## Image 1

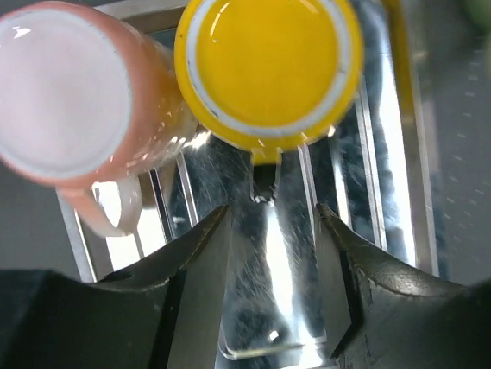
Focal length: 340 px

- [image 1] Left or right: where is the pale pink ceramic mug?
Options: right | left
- left
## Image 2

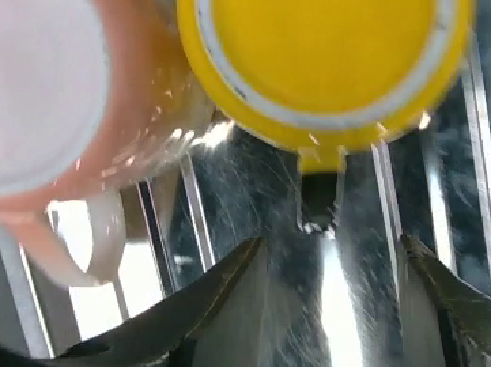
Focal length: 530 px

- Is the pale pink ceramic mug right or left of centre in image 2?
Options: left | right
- left
